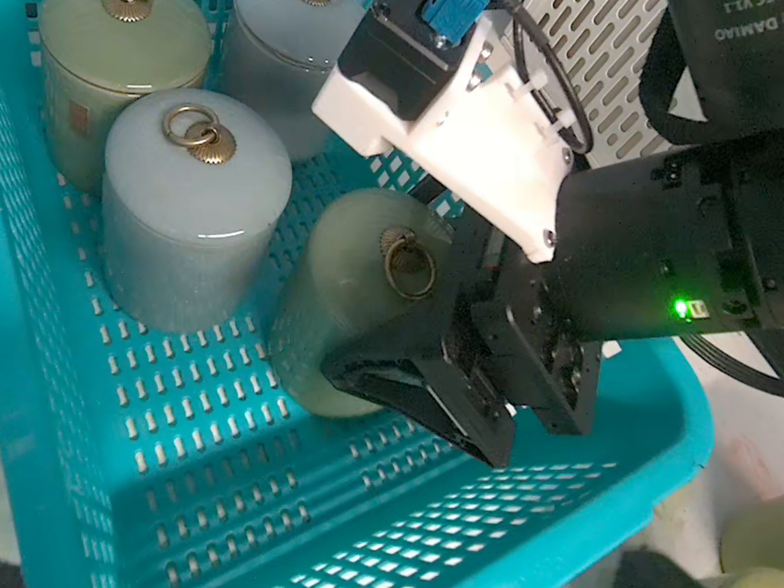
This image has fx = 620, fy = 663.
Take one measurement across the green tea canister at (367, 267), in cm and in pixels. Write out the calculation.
Physical size ~ 11.1 cm
Edges: (303, 405), (403, 194)
Size in the image = sqrt((403 - 303)**2 + (405 - 194)**2) = 233 px
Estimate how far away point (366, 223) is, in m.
0.264
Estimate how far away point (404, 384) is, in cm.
21.0
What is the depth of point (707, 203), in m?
0.161
